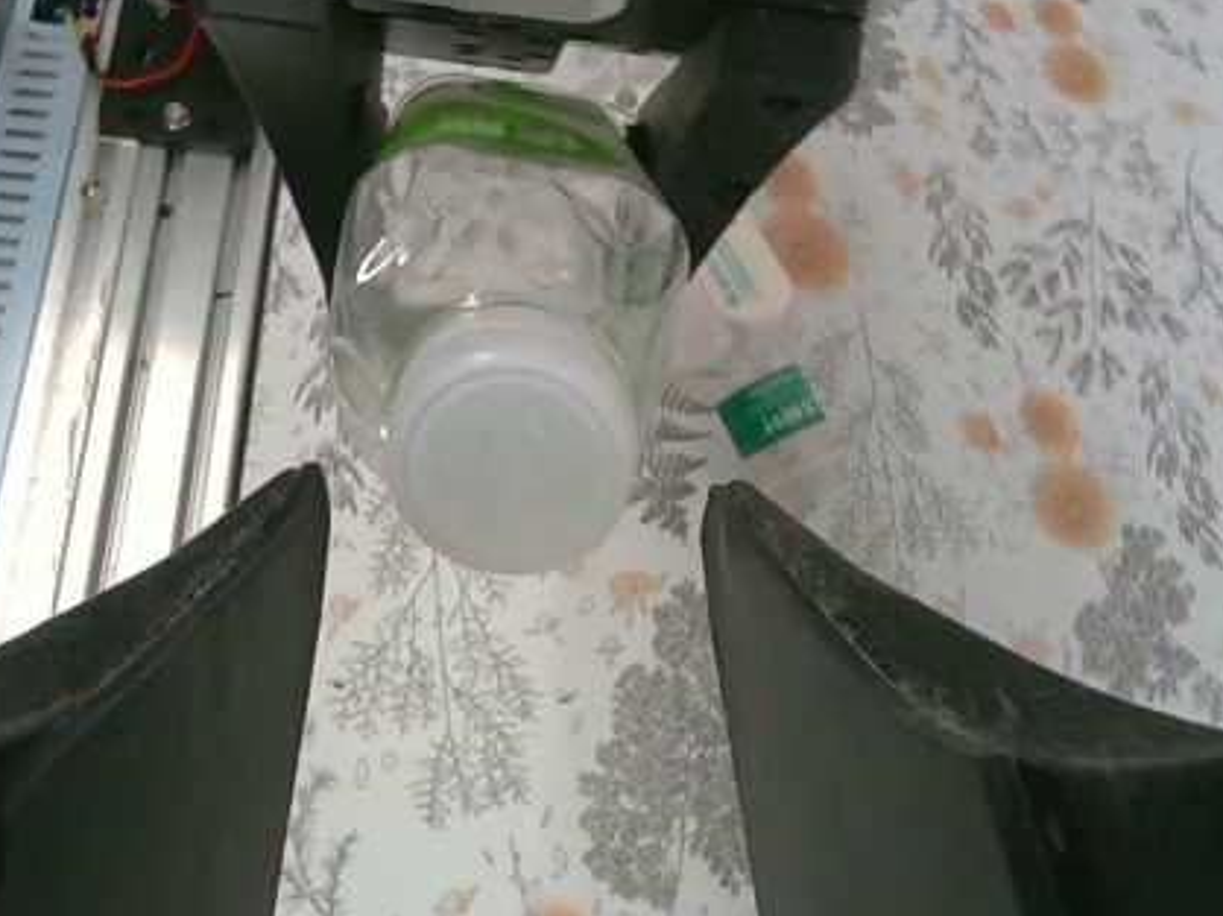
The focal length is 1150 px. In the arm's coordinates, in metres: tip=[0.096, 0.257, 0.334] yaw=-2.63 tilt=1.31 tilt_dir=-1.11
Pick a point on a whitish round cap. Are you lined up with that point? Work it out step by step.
Whitish round cap: at (516, 443)
Going straight down, the gripper lands at: (513, 503)
Gap right in the picture ~ -0.002 m
Gap up in the picture ~ 0.005 m
Picture right, in the arm's axes = (cos(yaw), sin(yaw)) = (cos(-2.63), sin(-2.63)) = (-0.872, -0.490)
Picture up, in the arm's axes = (-sin(yaw), cos(yaw)) = (0.490, -0.872)
Move = gap right * picture right + gap up * picture up = -0.002 * (-0.872, -0.490) + 0.005 * (0.490, -0.872) = (0.004, -0.003) m
Goal = tip + move = (0.096, 0.257) + (0.004, -0.003) = (0.100, 0.254) m
Length of the move = sqrt(0.004**2 + (-0.003)**2) = 0.005 m
Lined up (within 0.02 m)? 0.005 < 0.02, so yes
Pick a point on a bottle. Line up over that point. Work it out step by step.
Bottle: at (493, 291)
Going straight down, the gripper lands at: (513, 503)
Gap right in the picture ~ -0.004 m
Gap up in the picture ~ 0.029 m
Picture right, in the arm's axes = (cos(yaw), sin(yaw)) = (cos(-2.63), sin(-2.63)) = (-0.872, -0.490)
Picture up, in the arm's axes = (-sin(yaw), cos(yaw)) = (0.490, -0.872)
Move = gap right * picture right + gap up * picture up = -0.004 * (-0.872, -0.490) + 0.029 * (0.490, -0.872) = (0.018, -0.023) m
Goal = tip + move = (0.096, 0.257) + (0.018, -0.023) = (0.114, 0.234) m
Length of the move = sqrt(0.018**2 + (-0.023)**2) = 0.029 m
Lined up before the move (within 0.02 m)? 0.029 >= 0.02, so no
